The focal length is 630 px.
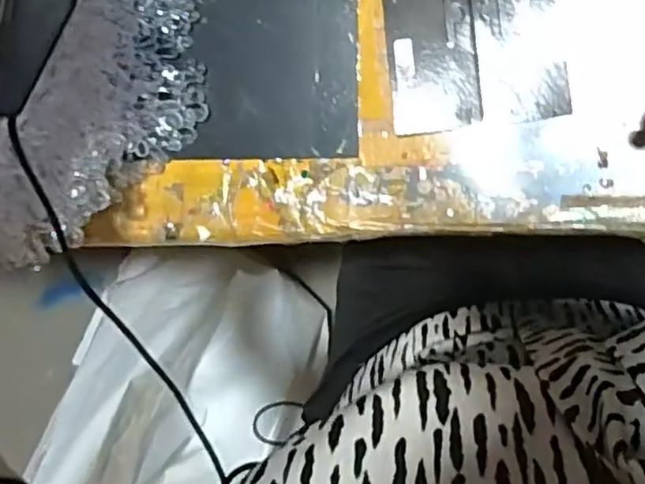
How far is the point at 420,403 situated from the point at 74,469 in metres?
0.591

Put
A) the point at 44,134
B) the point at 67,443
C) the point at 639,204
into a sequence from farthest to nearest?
the point at 67,443 > the point at 44,134 > the point at 639,204

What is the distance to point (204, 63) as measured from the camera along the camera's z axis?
37.8 centimetres

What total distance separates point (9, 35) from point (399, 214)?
0.205 metres

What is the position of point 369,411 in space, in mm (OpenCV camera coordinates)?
(21, 64, 260)

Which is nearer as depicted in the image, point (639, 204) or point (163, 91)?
point (639, 204)

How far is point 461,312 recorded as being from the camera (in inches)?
17.14

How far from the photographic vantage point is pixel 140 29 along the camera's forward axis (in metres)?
0.368

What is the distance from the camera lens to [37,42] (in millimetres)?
286

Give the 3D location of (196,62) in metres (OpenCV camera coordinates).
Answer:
(-0.072, -0.108, 0.378)

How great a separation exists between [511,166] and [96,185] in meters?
0.223

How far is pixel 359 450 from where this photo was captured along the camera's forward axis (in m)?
0.245

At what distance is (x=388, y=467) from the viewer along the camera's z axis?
0.806ft

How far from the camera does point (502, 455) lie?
0.240 metres

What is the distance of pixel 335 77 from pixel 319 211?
78 millimetres

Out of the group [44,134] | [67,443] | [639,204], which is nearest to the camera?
[639,204]

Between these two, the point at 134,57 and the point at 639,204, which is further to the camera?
the point at 134,57

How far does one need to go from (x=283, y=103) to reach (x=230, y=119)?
0.110ft

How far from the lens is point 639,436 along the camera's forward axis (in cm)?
26.0

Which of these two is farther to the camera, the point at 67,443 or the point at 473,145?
the point at 67,443

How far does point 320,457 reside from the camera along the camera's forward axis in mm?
239

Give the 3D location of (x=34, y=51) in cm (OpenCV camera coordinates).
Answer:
(-12.3, -8.5, 28.8)

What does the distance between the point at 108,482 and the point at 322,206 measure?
56.8 centimetres
